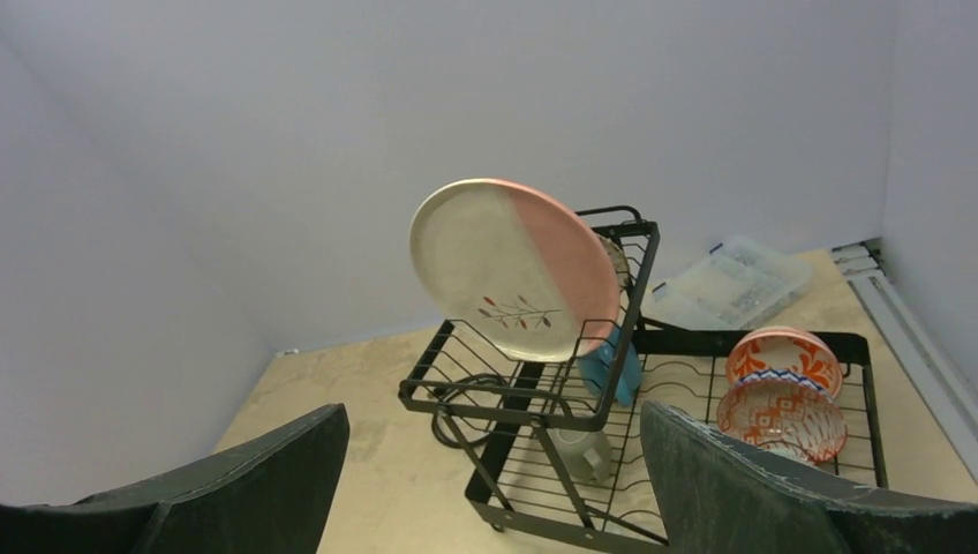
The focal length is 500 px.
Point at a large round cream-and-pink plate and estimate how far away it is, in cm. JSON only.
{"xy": [514, 270], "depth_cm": 45.8}
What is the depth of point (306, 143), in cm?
81.4
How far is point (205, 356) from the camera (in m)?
0.997
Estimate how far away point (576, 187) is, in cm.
77.9
